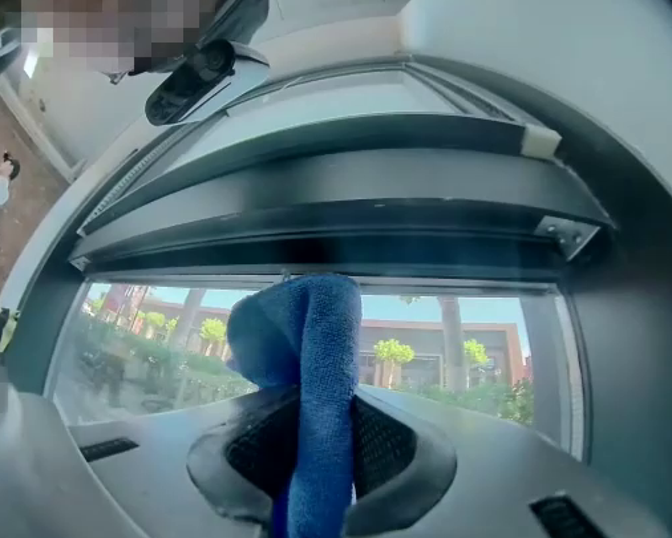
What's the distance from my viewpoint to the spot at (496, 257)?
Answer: 5.5 inches
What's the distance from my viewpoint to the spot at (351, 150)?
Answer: 6.1 inches
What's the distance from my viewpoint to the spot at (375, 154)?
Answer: 5.9 inches
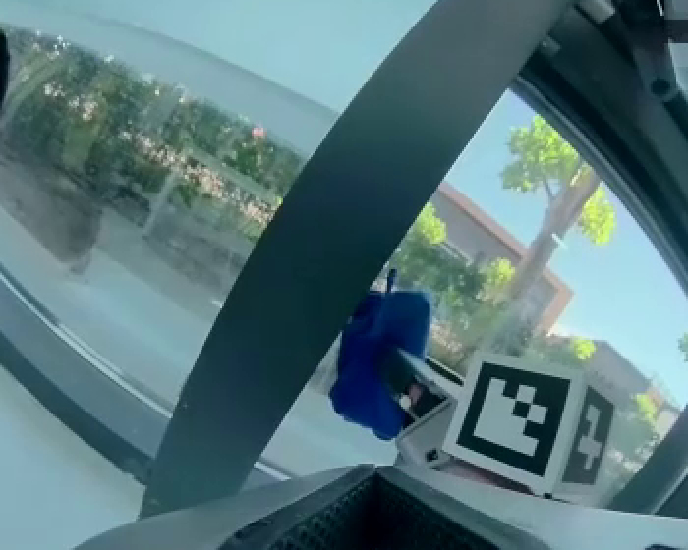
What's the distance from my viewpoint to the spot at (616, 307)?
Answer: 13.8 inches
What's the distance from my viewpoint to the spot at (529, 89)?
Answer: 11.0 inches
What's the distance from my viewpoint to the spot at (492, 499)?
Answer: 2.6 inches
